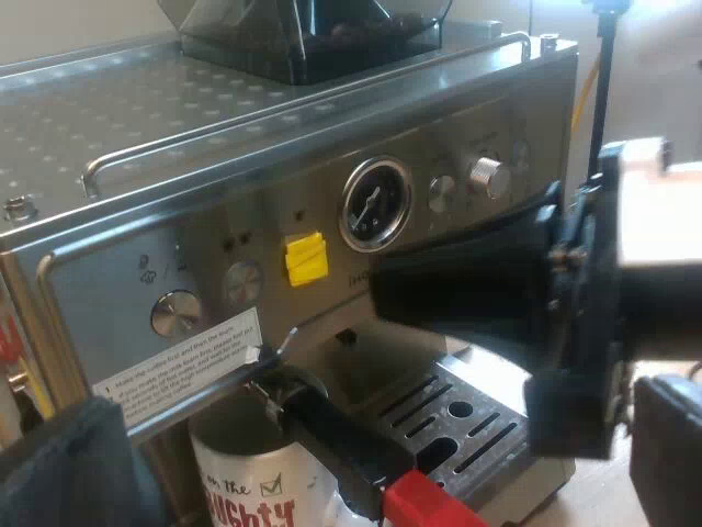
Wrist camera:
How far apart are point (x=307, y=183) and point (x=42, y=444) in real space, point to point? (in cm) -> around 18.6 cm
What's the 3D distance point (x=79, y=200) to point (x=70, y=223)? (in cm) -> around 1.1 cm
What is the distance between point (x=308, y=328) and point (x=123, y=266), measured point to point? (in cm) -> around 9.4 cm
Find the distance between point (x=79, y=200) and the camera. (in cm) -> around 22.1 cm
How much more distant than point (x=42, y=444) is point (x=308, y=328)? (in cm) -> around 20.1 cm
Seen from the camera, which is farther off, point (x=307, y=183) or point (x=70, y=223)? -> point (x=307, y=183)
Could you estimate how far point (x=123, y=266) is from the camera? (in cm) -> around 22.8 cm
